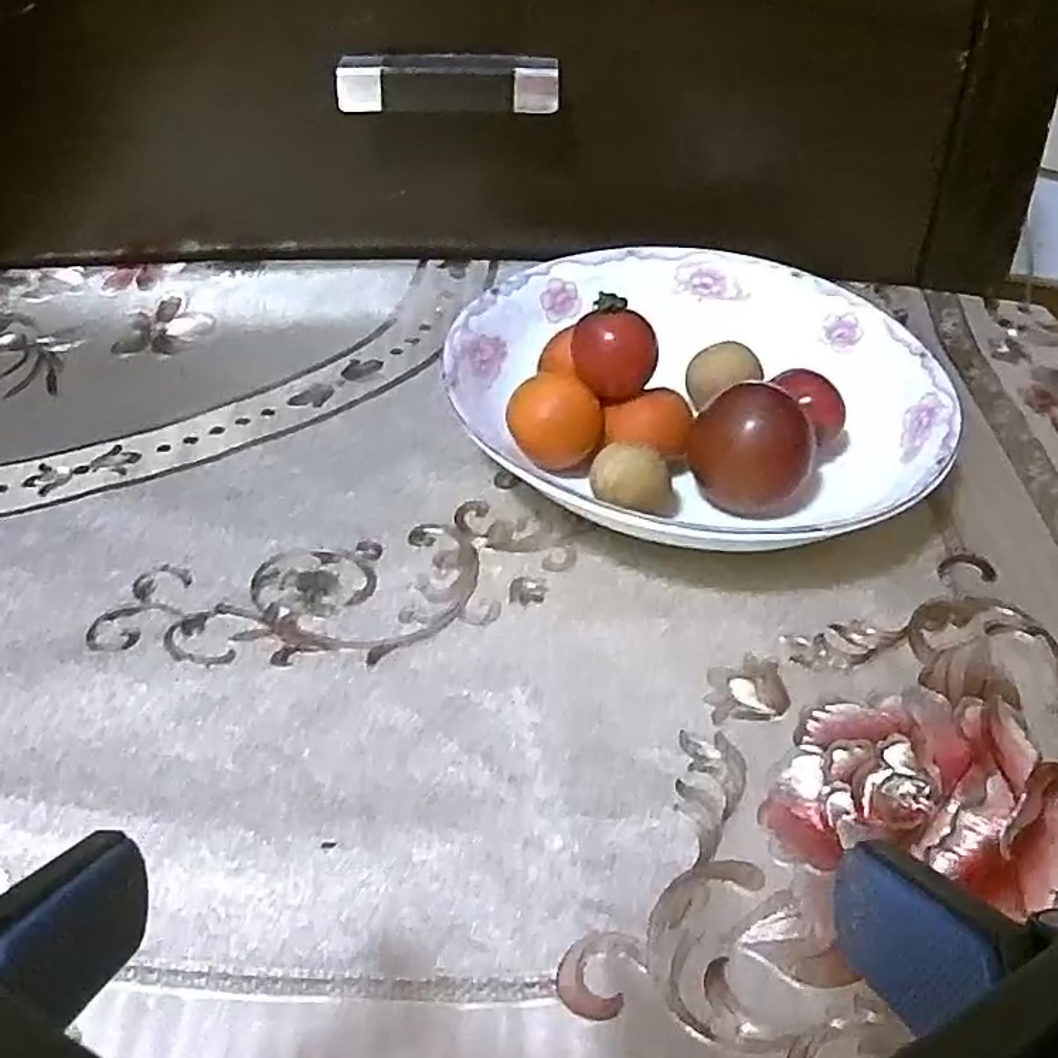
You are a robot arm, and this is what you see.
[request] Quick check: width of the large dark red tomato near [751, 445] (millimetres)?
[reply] Best guess: 41 millimeters.
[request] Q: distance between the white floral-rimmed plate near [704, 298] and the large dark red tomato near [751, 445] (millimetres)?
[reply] Roughly 122 millimeters.
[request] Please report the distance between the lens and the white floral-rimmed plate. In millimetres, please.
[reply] Looks like 409 millimeters.
